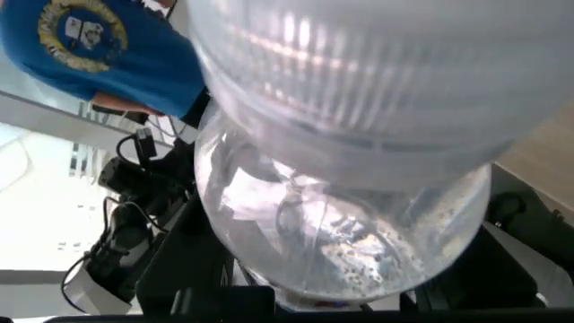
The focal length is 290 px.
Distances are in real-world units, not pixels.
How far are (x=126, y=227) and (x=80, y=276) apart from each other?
0.142 metres

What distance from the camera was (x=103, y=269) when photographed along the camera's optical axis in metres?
0.585

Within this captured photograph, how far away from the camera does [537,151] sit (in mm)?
456

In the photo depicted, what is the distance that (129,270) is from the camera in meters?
0.605

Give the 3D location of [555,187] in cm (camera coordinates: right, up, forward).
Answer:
(39.5, -4.0, 42.6)

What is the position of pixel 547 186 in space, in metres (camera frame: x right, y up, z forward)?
(0.389, -0.039, 0.433)

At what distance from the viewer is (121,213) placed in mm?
568

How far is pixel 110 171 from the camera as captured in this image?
53.5 centimetres

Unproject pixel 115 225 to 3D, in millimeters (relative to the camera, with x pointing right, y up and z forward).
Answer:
(-330, -127, 567)

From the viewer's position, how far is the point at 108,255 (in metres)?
0.577

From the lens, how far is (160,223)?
1.958ft

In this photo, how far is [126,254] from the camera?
587 millimetres

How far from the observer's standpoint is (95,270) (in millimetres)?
582
